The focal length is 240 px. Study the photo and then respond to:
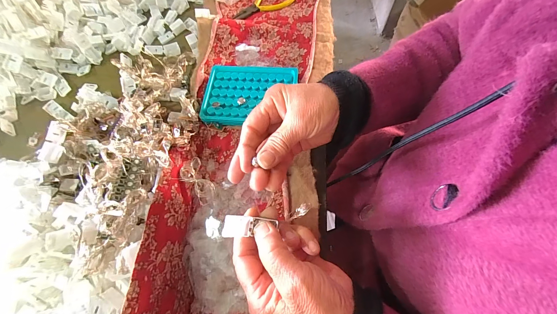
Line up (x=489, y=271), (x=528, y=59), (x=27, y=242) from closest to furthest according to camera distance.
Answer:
(x=528, y=59)
(x=489, y=271)
(x=27, y=242)

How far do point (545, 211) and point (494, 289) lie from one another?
6.2 cm

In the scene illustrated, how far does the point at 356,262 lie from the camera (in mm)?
360

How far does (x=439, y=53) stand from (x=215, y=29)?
329 mm

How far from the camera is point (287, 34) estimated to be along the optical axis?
0.415m

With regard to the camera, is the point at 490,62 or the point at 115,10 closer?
the point at 490,62

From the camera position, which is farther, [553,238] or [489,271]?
[489,271]

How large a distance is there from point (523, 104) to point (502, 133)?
0.065 feet

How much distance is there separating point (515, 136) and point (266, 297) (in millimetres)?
212

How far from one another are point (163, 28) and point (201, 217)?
0.358 metres

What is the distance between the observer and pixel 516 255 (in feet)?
0.546

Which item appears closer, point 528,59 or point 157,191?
point 528,59

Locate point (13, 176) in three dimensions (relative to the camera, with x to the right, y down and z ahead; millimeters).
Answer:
(-347, 26, 316)

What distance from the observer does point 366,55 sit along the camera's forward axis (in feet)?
4.322

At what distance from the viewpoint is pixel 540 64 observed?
13.0cm

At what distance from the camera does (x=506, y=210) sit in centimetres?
18.0

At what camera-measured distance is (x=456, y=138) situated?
0.240 m

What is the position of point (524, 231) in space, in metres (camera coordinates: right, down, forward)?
(0.162, 0.049, 0.159)

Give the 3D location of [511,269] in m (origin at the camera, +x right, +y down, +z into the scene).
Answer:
(0.164, 0.079, 0.170)

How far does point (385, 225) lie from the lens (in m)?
0.284

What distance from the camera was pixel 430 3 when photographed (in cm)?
99.0

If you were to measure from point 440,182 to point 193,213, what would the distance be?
0.282 meters

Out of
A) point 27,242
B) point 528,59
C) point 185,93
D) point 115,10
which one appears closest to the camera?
point 528,59
